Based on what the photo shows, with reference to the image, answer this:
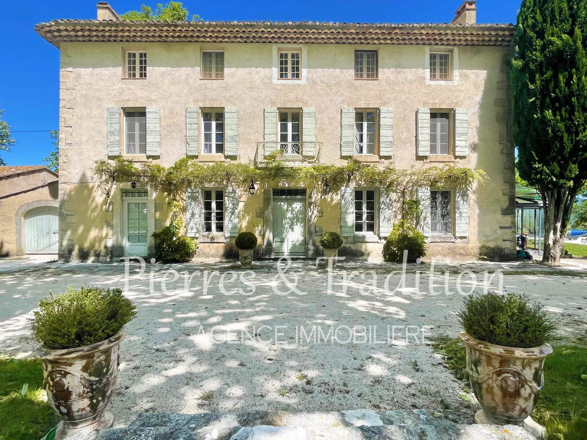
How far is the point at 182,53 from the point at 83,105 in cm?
364

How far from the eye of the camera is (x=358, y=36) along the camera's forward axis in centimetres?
924

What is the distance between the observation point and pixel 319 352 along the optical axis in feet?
10.2

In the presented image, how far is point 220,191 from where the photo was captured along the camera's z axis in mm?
9719

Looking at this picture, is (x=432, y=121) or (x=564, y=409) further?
(x=432, y=121)

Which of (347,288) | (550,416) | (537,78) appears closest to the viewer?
(550,416)

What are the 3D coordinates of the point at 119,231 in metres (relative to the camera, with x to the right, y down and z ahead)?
(-5.68, 0.36, 9.44)

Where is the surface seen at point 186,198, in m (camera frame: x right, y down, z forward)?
(-3.52, -0.72, 9.47)

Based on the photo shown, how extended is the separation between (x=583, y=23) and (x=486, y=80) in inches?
94.3

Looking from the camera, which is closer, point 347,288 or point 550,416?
point 550,416

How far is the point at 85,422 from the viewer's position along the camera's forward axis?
1859 mm

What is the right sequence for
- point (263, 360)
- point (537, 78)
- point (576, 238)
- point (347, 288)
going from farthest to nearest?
1. point (576, 238)
2. point (537, 78)
3. point (347, 288)
4. point (263, 360)

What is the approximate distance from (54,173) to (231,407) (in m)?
15.4

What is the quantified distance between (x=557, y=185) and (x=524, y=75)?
10.9 feet

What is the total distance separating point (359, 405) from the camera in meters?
2.22

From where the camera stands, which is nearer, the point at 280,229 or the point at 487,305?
the point at 487,305

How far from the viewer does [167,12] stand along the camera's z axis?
14.2 m

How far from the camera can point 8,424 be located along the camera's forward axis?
198 centimetres

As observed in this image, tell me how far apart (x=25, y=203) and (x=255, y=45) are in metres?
10.4

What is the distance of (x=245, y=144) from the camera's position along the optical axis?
9.50 meters

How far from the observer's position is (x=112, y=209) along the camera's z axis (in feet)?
30.9

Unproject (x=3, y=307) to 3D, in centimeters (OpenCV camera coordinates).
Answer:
(-480, 145, 479)

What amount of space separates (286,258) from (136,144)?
6269mm
